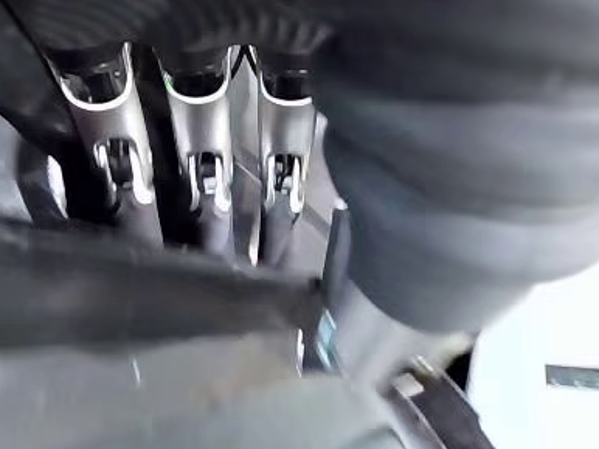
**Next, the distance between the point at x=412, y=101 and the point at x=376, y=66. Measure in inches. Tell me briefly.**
Roughly 0.3 in in a straight line.

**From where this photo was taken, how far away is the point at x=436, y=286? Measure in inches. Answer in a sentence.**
Its depth is about 3.5 in.

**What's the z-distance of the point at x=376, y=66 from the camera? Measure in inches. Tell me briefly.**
2.7 in, roughly.

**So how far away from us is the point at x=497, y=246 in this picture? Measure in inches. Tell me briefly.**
3.0 in.

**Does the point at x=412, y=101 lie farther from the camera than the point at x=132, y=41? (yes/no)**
No

